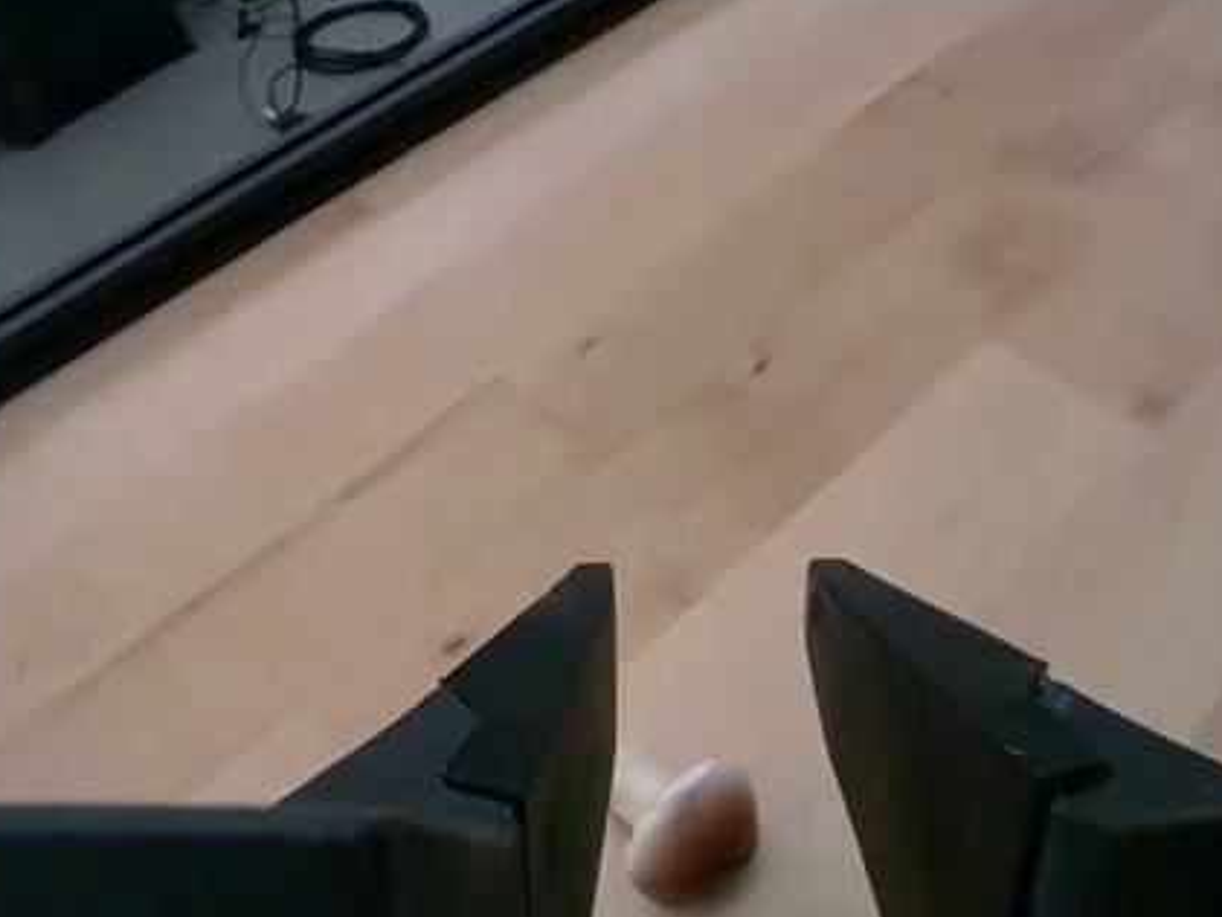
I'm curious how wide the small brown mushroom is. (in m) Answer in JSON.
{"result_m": 0.03}

